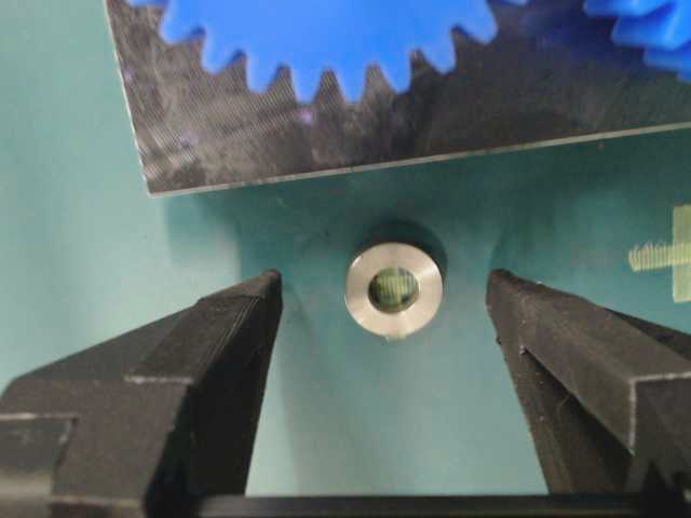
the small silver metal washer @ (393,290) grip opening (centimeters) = 2.3
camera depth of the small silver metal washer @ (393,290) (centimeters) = 16.9
